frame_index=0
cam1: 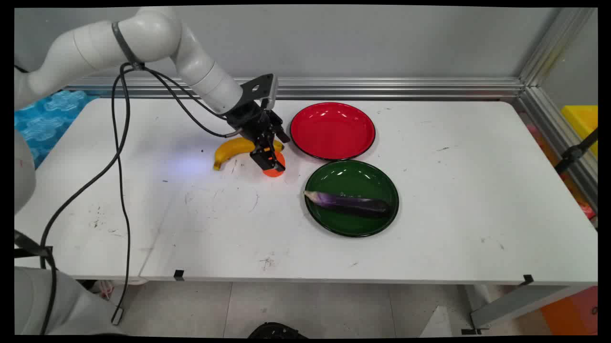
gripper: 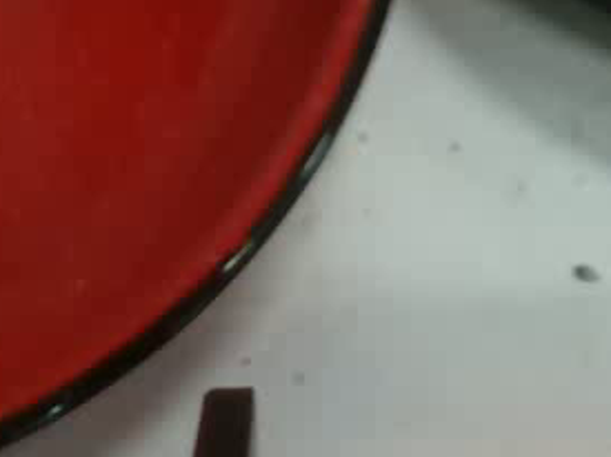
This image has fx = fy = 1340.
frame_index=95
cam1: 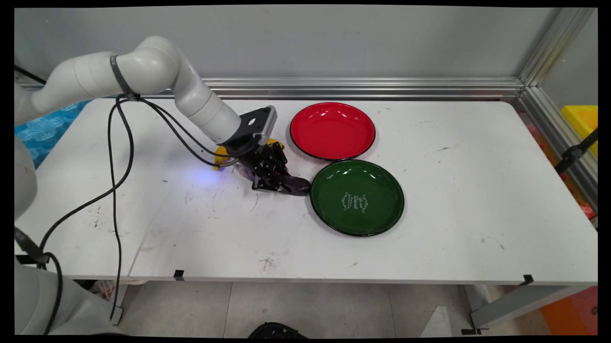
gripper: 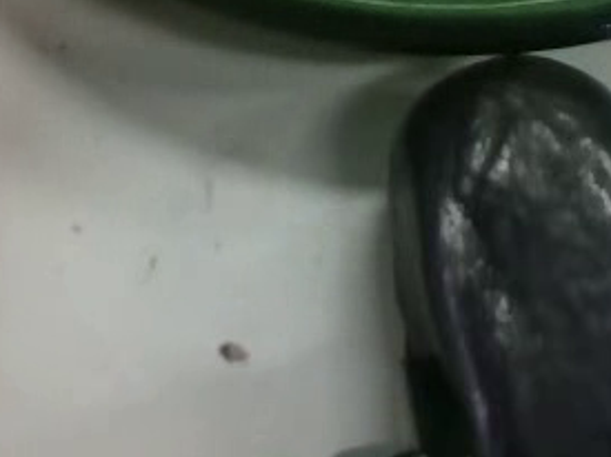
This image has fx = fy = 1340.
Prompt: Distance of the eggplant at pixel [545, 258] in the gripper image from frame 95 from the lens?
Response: Roughly 167 millimeters

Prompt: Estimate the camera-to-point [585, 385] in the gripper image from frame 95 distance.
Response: Roughly 160 millimeters

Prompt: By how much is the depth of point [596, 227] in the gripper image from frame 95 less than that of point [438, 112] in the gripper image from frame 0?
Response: 102 millimeters

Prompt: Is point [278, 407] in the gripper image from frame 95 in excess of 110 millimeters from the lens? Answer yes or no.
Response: Yes

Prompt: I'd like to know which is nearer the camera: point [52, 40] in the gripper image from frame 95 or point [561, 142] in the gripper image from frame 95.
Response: Point [561, 142] in the gripper image from frame 95

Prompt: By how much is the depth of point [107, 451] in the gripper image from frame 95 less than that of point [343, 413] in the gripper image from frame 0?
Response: 34 millimeters

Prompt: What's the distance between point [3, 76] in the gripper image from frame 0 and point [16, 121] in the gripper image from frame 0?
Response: Roughly 10 millimeters

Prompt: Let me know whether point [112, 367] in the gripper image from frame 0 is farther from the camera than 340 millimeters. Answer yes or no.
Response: No

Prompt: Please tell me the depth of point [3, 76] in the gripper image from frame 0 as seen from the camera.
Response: Roughly 274 millimeters

